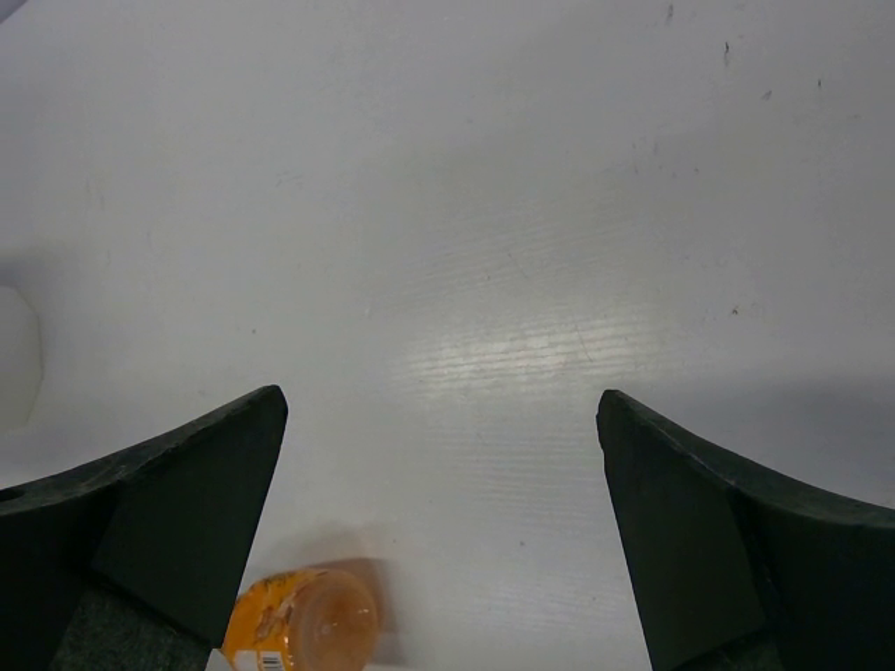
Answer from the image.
Q1. Looking at the image, how far left or right of the fingertips is the orange juice btl at [309, 618]?
A1. left by 7.6 centimetres

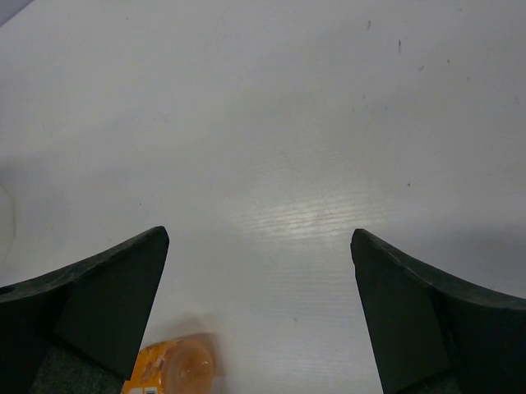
Q2. Looking at the image, how far left or right of the fingertips is the orange juice btl at [170, 367]?
A2. left by 8.8 centimetres

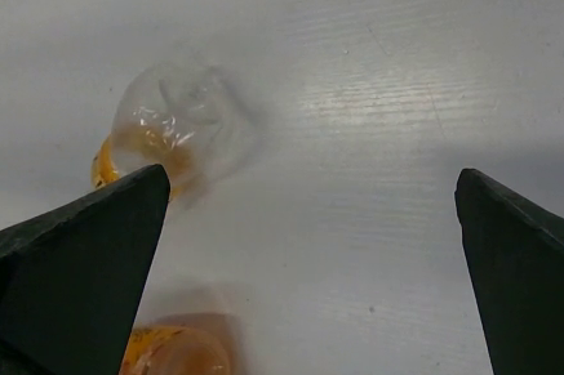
Q3. Looking at the image, how far left or right of the fingertips is the orange juice btl at [176, 373]?
A3. left by 8.3 centimetres

